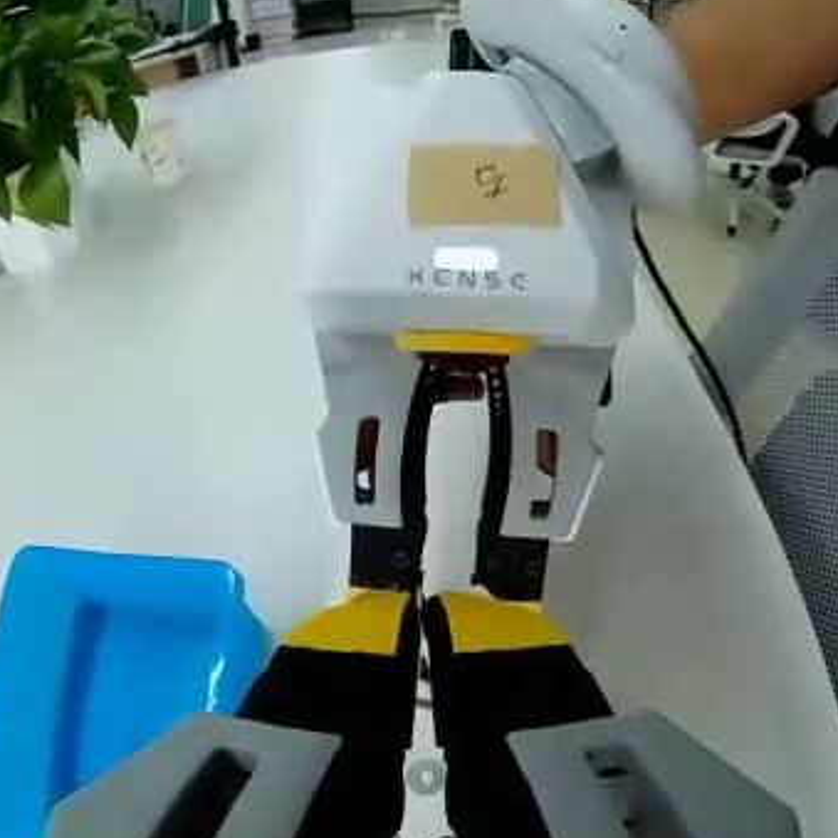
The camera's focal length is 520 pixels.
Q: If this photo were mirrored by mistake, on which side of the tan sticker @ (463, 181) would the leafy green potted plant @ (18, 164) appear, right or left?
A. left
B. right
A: B
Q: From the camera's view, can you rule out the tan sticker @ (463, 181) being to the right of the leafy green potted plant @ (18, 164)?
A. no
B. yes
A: A
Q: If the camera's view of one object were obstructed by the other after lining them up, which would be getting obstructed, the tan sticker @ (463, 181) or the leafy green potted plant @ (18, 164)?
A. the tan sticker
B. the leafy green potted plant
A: B
